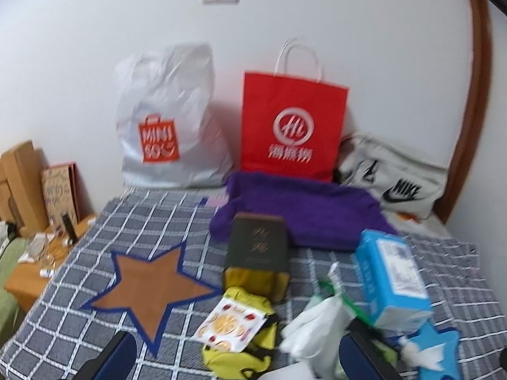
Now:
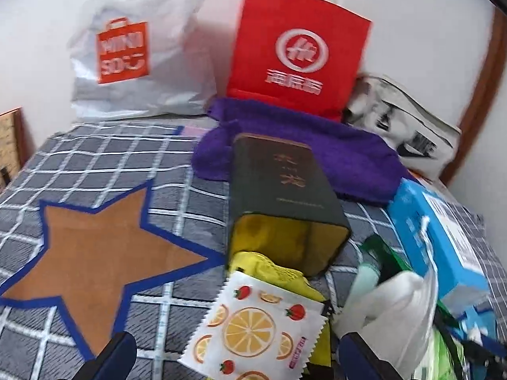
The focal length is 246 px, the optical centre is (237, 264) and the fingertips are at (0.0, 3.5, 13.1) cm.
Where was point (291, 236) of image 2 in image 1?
[260, 279]
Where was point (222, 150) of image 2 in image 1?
[226, 224]
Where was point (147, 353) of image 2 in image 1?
[177, 336]
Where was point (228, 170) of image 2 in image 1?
[232, 235]
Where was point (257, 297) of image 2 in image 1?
[233, 309]
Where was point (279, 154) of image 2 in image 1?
[257, 228]
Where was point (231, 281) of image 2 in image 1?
[222, 301]
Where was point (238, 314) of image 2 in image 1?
[222, 316]
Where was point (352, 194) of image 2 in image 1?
[322, 246]
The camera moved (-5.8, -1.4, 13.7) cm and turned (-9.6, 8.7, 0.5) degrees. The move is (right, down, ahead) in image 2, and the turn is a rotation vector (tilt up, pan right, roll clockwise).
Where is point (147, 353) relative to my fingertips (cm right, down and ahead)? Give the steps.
In image 1: (177, 336)
Lens distortion: large, but it mostly cancels out here
With the camera's turn undone = (177, 336) rotated by (9.6, -8.7, -0.5) degrees = (139, 296)
Disparity in y = 296 - 353 = -57 px
Pixels from centre = 296 - 264 = 32 px
Depth = (focal length * move down - pixels from centre * move ahead) / disparity = (246 * (-1.4) - 32 * 13.7) / (-57) = (-344.4 - 438.4) / (-57) = -782.8 / (-57) = 13.7 cm
Right of the camera ≈ -5.5 cm
Down from the camera ≈ 5.5 cm
From the fingertips = (right, down, depth) - fingertips = (-5.5, 5.5, 13.7) - (0.0, 3.5, 13.1) = (-5.5, 2.0, 0.6) cm
Is that point where the fingertips would close? no
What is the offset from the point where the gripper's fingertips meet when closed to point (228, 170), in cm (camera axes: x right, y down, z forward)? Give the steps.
In image 1: (232, 235)
Lens distortion: small
With the camera's turn undone = (232, 235) rotated by (9.6, -8.7, -0.5) degrees = (193, 191)
Disparity in x = 193 - 228 = -35 px
Pixels from centre = 193 - 237 = -44 px
Depth = (focal length * move right - pixels from centre * move ahead) / disparity = (246 * (-5.8) - (-44) * 13.7) / (-35) = (-1426.8 - (-602.8)) / (-35) = -824 / (-35) = 23.5 cm
Right of the camera ≈ -0.9 cm
Down from the camera ≈ -9.5 cm
From the fingertips = (right, down, depth) - fingertips = (-0.9, -9.5, 23.5) - (0.0, 3.5, 13.1) = (-0.9, -13.0, 10.4) cm
Is that point where the fingertips would close? no
